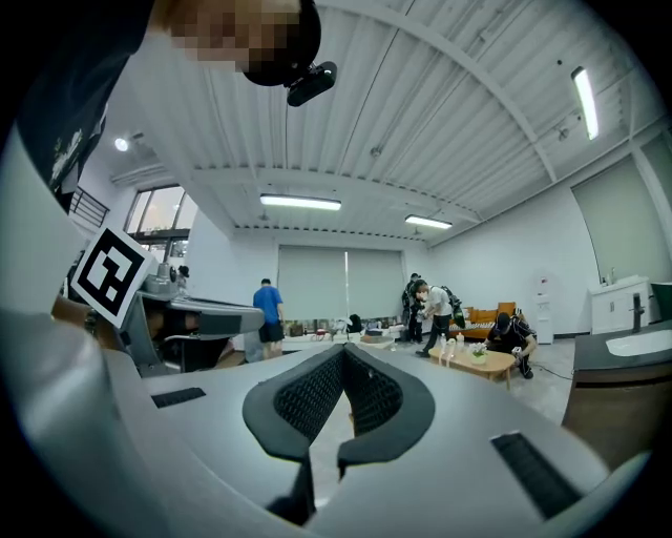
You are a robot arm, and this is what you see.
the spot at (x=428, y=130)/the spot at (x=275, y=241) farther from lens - the spot at (x=275, y=241)
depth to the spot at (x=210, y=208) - 2.24 metres
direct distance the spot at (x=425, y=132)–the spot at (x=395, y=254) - 3.44 metres
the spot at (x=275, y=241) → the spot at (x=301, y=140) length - 2.53 metres
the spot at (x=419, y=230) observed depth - 3.20 metres
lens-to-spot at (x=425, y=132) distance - 1.34 metres
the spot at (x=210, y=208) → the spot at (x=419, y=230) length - 4.11 metres
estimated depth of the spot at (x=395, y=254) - 4.54 metres
